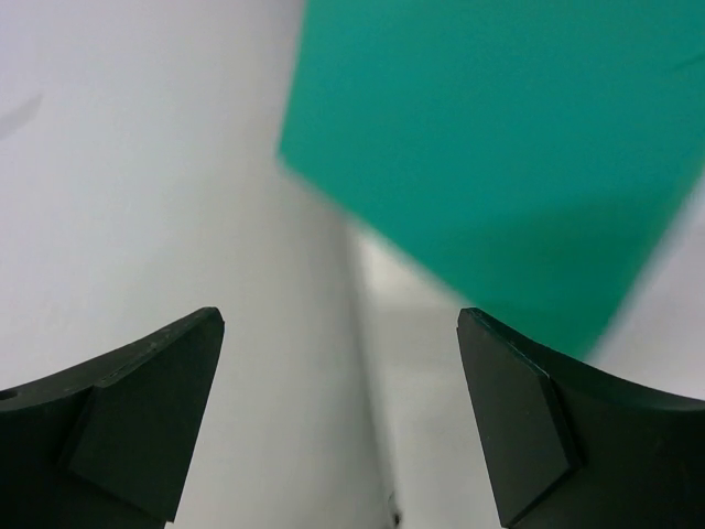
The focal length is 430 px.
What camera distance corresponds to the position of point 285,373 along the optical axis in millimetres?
341

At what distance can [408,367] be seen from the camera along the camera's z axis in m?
0.24

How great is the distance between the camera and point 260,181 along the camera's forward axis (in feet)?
1.11

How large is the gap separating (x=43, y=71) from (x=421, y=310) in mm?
257

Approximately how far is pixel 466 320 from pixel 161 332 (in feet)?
0.30

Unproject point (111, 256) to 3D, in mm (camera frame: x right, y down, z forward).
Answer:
(-151, -9, 264)

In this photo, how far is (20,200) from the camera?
236 mm

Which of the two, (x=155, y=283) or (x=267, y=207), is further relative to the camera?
(x=267, y=207)

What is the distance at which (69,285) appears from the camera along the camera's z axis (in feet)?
0.81

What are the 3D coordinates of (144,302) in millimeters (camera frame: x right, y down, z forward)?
(-135, 21, 275)

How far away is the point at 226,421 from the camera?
0.998 feet

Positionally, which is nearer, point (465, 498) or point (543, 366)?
point (543, 366)

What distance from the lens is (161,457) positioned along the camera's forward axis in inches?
4.11

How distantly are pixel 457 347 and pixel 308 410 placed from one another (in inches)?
7.23

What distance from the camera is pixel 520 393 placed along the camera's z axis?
9.5 cm

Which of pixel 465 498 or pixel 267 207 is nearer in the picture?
pixel 465 498

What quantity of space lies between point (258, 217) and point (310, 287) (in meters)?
0.07
